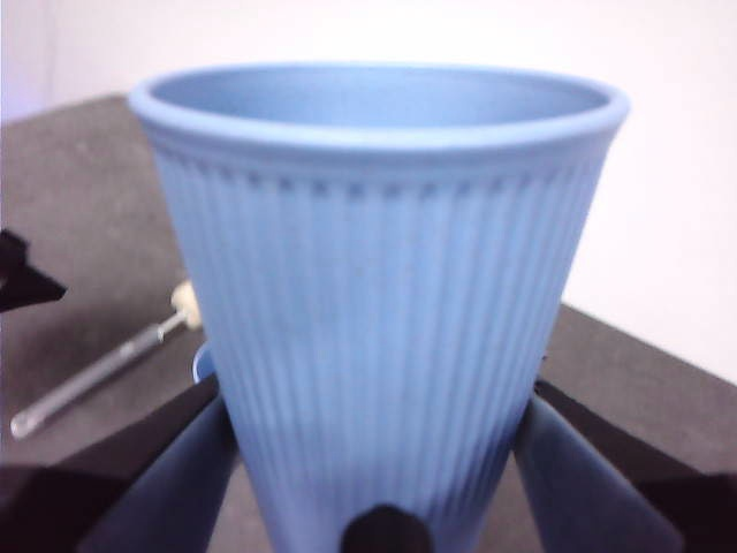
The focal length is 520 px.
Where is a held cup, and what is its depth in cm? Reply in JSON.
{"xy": [380, 287], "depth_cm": 6.5}
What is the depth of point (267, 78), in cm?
10.7
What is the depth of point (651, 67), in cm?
63.5
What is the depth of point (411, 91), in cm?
11.6
